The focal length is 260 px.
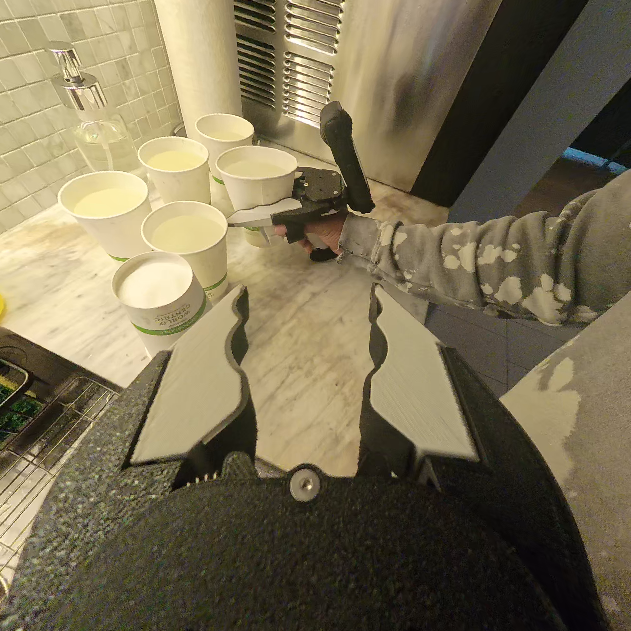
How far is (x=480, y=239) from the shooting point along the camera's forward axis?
30.4cm

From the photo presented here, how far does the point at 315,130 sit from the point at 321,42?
0.438ft

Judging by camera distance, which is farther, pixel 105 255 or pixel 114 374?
pixel 105 255

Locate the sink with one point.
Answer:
(44, 420)

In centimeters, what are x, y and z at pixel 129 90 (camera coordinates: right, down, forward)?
(-32.5, -39.3, 46.4)

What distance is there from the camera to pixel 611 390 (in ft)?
0.520

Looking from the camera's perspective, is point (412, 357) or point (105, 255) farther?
point (105, 255)

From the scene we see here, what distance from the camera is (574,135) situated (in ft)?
3.669

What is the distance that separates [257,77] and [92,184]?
16.07 inches

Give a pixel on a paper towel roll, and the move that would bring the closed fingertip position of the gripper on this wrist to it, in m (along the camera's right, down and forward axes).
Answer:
[201, 58], offset (-0.179, -0.391, 0.264)

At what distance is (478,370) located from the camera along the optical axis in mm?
1371

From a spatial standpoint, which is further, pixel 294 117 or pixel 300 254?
pixel 294 117

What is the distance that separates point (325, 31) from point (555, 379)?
595mm

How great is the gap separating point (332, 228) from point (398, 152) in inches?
12.17

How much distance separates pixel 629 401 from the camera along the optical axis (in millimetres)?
148

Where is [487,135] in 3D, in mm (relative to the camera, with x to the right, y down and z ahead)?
(298, -312, 460)

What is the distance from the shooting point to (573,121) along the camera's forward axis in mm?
1085

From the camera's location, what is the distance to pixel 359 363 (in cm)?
35.9

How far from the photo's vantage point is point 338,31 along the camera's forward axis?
1.422 ft
